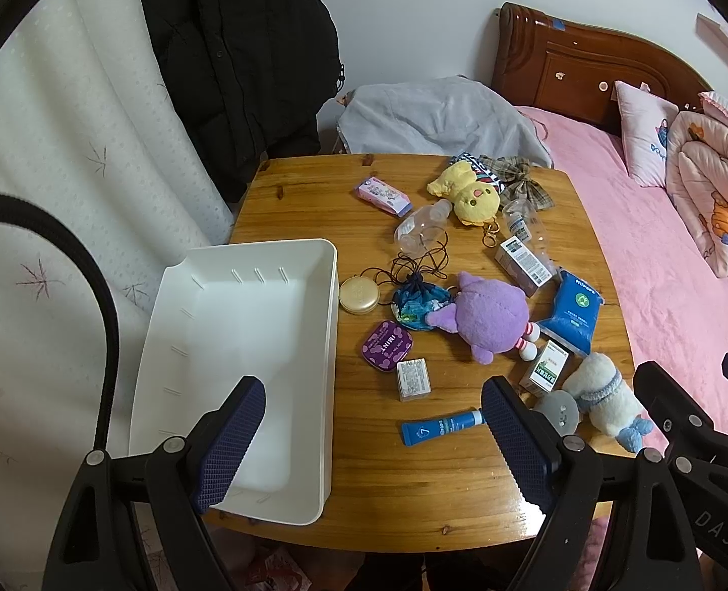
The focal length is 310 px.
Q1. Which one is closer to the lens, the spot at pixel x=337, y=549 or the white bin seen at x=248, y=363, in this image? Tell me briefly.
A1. It looks like the spot at pixel x=337, y=549 is nearer.

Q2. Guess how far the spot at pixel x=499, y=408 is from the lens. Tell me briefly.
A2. I'd estimate 9.2 centimetres.

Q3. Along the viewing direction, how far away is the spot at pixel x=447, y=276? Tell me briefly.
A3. Roughly 42.8 centimetres.

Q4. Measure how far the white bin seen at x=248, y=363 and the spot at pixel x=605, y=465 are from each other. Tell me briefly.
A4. They're about 39.1 centimetres apart.

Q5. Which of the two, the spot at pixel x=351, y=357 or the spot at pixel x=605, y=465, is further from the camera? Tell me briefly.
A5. The spot at pixel x=351, y=357, I'd say.

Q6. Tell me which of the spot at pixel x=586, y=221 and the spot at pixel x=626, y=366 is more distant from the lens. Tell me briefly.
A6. The spot at pixel x=586, y=221 is the more distant one.

